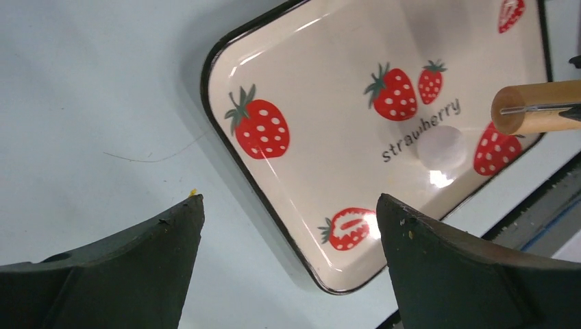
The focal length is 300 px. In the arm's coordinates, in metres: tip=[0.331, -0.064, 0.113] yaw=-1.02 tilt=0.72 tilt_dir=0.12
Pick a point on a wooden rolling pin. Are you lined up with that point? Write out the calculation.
Wooden rolling pin: at (537, 107)
Going straight down, the gripper lands at: (249, 164)
Offset right in the picture ≈ 0.213 m
Offset up in the picture ≈ 0.044 m
Picture right, in the arm's axes = (cos(yaw), sin(yaw)) = (cos(-1.02), sin(-1.02)) = (0.523, -0.852)
Picture up, in the arm's axes = (-sin(yaw), cos(yaw)) = (0.852, 0.523)
Move = offset right × picture right + offset up × picture up = 0.213 × (0.523, -0.852) + 0.044 × (0.852, 0.523) = (0.149, -0.158) m
Target = tip + move = (0.331, -0.064) + (0.149, -0.158) = (0.480, -0.222) m
Length of the move = √(0.149² + (-0.158)²) = 0.217 m
Lined up (within 0.02 m)? 0.217 ≥ 0.02, so no
